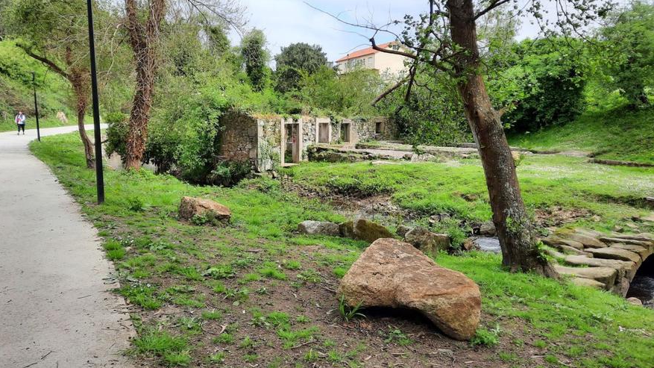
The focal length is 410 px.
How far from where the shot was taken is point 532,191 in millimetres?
11756

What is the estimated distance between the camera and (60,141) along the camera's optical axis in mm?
22158

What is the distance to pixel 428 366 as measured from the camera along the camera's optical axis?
350cm

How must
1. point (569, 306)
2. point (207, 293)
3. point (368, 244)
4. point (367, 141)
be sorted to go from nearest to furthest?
point (207, 293) → point (569, 306) → point (368, 244) → point (367, 141)

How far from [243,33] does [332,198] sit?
612cm

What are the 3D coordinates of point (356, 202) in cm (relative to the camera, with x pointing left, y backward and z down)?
(-97, -1368, 62)

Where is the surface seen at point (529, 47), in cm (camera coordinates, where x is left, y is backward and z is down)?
(-274, -557, -185)

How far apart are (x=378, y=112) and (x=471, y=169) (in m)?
14.1

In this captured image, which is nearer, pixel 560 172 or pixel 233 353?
pixel 233 353

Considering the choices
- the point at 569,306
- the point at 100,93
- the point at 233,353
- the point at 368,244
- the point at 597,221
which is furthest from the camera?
the point at 100,93

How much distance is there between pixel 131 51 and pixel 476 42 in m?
11.5

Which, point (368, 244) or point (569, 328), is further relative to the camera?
point (368, 244)

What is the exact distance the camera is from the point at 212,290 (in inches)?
177

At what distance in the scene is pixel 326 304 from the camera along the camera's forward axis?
14.7 feet

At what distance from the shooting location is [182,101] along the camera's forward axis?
663 inches

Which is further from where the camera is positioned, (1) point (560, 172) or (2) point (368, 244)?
(1) point (560, 172)

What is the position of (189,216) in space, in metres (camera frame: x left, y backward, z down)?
(2.64, -7.91, 0.63)

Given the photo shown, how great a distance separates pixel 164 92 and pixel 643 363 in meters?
14.3

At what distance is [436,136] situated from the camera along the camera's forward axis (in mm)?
6537

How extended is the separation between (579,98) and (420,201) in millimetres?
15502

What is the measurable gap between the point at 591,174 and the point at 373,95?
17.1 meters

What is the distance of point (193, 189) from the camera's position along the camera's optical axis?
12340 millimetres

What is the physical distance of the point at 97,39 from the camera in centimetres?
1156
